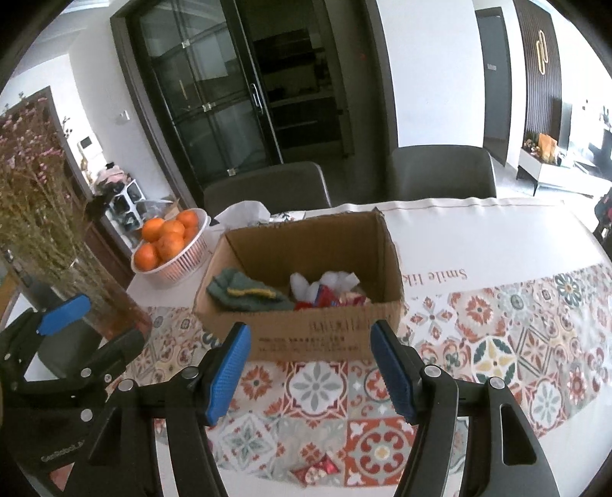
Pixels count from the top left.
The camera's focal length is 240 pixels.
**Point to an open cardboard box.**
(328, 337)

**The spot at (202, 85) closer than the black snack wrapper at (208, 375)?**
Black snack wrapper not found.

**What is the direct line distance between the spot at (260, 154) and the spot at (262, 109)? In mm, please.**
~311mm.

